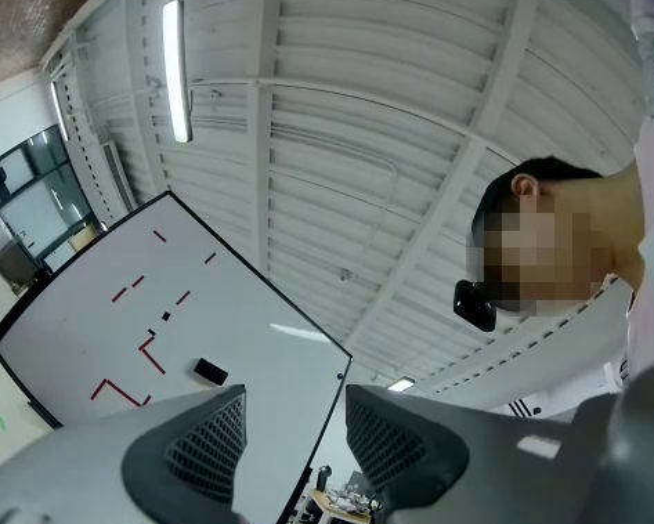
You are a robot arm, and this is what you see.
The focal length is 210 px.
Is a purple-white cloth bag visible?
No.

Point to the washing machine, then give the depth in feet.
Not in this picture.

